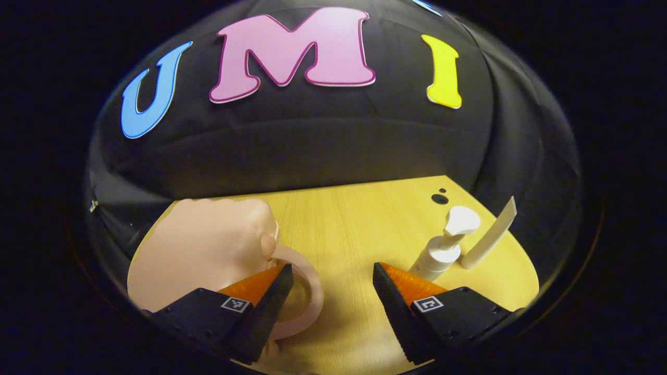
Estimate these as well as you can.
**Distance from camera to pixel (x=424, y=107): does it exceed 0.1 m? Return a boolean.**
True

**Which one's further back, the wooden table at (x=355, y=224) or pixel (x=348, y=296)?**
That's the wooden table at (x=355, y=224).

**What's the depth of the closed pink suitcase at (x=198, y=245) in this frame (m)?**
The closed pink suitcase at (x=198, y=245) sits about 0.146 m away.

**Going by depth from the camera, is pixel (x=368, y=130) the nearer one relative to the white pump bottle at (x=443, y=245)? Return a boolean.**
False

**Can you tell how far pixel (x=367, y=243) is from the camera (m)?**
Close to 0.311 m.

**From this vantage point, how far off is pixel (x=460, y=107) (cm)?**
I'd estimate 35.9 cm.

